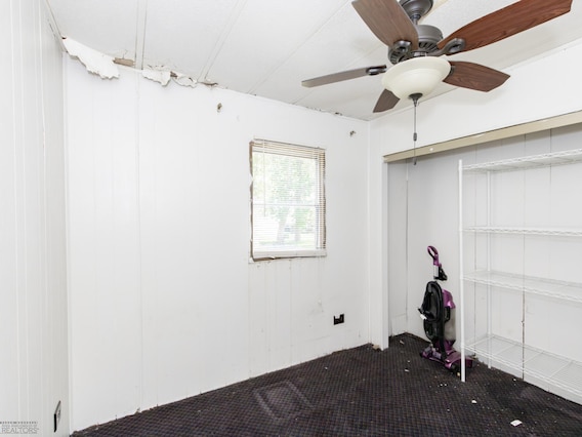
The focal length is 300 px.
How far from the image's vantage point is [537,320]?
7.40ft

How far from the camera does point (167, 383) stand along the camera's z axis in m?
2.17

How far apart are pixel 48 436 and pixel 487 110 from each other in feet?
10.3

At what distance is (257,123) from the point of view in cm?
251

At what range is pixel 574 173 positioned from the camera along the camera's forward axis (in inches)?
80.5

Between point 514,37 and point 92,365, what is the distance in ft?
10.5

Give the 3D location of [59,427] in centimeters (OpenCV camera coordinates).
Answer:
(-123, 111, 166)

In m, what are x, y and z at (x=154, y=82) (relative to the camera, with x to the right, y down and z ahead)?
(-0.94, -0.94, 2.12)

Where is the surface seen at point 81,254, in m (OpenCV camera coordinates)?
(-1.29, 0.23, 1.92)

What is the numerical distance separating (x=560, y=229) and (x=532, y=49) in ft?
3.99

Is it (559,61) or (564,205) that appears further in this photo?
(564,205)

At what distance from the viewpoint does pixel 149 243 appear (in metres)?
2.11

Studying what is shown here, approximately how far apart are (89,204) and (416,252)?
2.98m

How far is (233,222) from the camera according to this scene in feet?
7.88

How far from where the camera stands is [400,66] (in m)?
1.21

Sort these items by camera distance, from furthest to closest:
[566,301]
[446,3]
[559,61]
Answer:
[566,301] > [559,61] > [446,3]

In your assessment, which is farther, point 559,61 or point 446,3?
point 559,61

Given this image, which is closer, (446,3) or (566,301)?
(446,3)

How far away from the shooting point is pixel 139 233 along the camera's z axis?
2.08 metres

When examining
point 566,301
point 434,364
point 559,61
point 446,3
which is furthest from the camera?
point 434,364

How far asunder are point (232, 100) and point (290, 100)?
1.63 ft

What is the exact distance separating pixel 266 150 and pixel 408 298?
7.49ft

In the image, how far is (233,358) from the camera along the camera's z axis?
2401 millimetres
